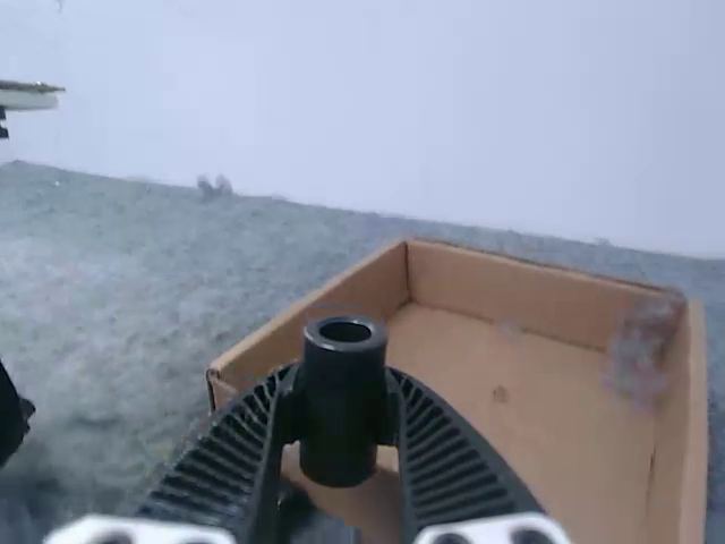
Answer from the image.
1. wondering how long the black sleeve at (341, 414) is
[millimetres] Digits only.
38
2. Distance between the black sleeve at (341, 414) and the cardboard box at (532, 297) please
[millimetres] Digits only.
186
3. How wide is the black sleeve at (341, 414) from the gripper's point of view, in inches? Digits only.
0.8
